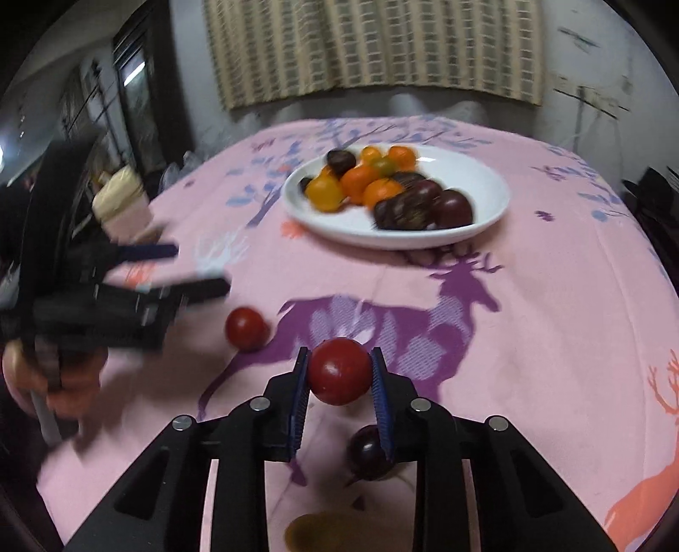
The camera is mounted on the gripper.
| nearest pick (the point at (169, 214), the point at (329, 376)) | the point at (329, 376) |
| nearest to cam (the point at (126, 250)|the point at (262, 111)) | the point at (126, 250) |
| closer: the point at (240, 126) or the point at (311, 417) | the point at (311, 417) |
